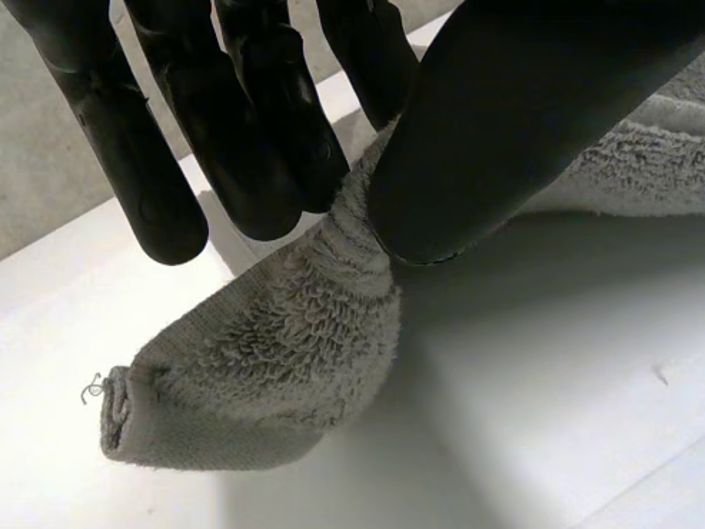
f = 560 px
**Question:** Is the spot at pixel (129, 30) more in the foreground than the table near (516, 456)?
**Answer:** no

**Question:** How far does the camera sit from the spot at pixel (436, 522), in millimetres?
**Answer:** 180 millimetres

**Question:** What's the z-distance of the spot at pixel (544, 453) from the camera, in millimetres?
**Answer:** 184 millimetres

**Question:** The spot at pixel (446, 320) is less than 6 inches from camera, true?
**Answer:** no

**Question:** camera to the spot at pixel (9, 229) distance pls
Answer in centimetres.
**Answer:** 58 centimetres

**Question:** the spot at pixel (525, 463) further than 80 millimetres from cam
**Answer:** yes

